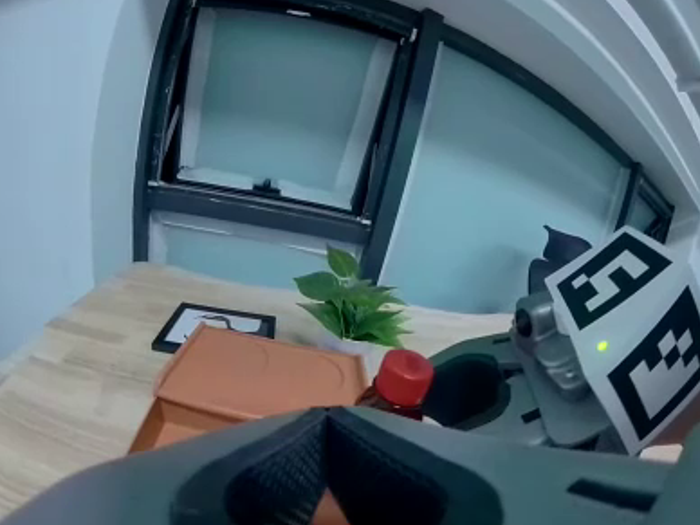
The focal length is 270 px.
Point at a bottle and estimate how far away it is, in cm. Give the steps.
Position in the image: (399, 379)
Edge pixels: (375, 375), (428, 389)
Span in pixels = sqrt((428 - 375)^2 + (389 - 375)^2) = 55 px
Actual span: about 3.1 cm
Distance from the camera = focal length * actual span / span in pixels = 270 * 3.1 / 55 = 15.2 cm
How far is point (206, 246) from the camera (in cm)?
107.1
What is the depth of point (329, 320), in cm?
38.8
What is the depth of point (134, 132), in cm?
75.9
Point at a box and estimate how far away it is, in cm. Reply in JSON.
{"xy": [249, 376], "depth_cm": 31.7}
